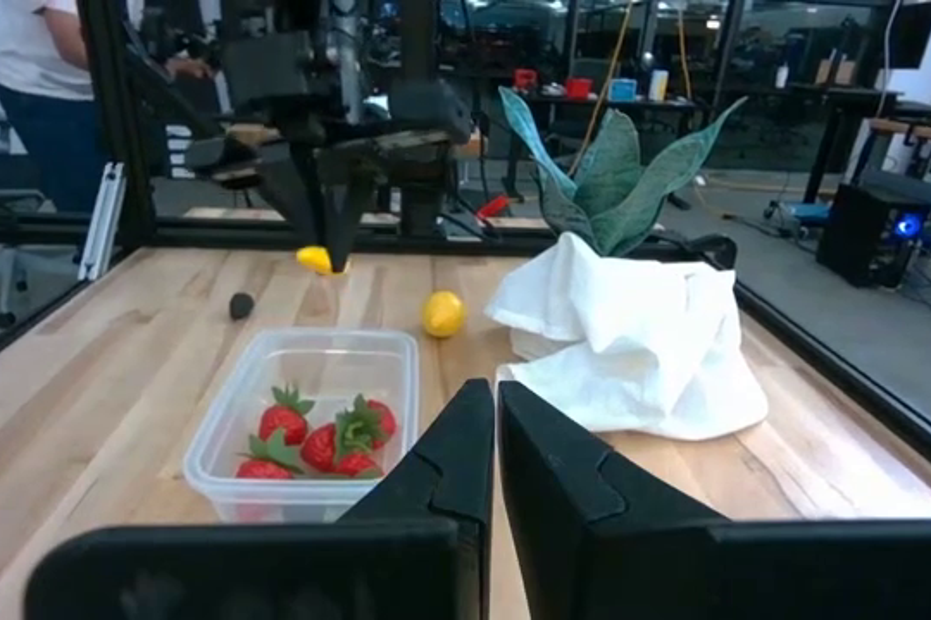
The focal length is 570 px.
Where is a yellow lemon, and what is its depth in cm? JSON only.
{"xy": [443, 309], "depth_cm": 51.5}
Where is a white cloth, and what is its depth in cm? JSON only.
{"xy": [623, 326], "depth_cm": 41.5}
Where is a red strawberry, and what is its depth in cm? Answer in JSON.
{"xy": [359, 465], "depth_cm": 32.8}
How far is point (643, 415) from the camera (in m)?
0.38
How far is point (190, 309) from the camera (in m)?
0.55
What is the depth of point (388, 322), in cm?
55.2
